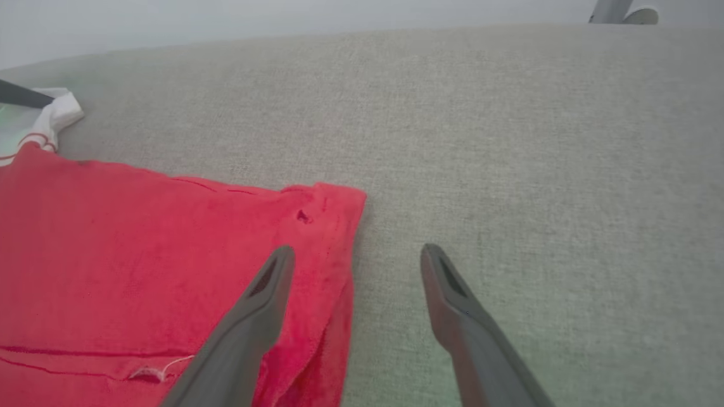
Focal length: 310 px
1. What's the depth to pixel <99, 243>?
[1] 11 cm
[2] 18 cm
2
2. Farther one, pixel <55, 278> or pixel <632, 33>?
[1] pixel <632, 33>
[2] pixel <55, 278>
1
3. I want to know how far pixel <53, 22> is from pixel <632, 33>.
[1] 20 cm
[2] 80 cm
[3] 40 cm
2
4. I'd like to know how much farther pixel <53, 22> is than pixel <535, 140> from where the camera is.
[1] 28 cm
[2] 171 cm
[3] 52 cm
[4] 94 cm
1
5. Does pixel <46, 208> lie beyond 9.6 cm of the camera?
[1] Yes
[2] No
1
